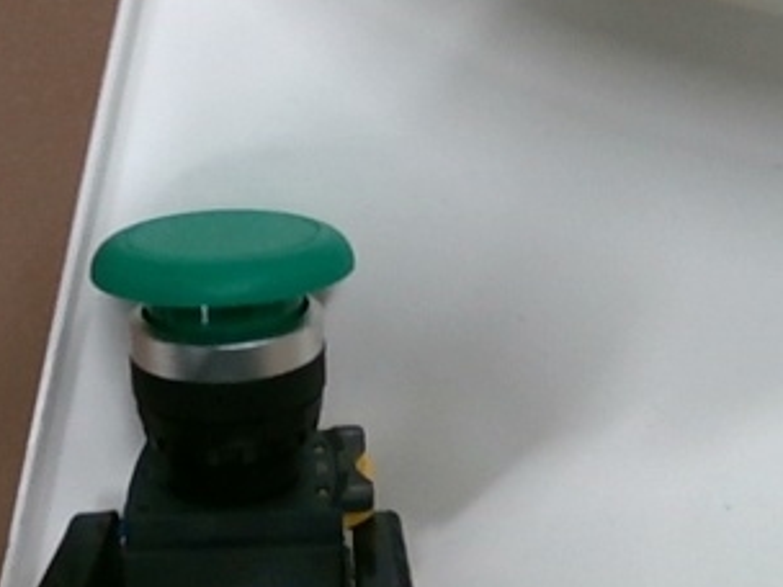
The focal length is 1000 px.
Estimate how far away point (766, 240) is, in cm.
16.5
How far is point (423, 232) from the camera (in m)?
0.171
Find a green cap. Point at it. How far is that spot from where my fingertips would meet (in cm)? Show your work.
Where the fingertips would meet: at (234, 565), depth ≈ 16.4 cm
Green cap: at (217, 276), depth ≈ 14.0 cm
Ahead = object depth − fingertip depth = 14.0 − 16.4 = -2.4 cm
Right of the fingertips ≈ -0.1 cm
Down from the fingertips ≈ -4.9 cm
Straight-line distance = √(ahead² + right² + down²) = √((-2.4)² + (-0.1)² + (-4.9)²) = 5.5 cm
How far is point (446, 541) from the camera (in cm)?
17.8
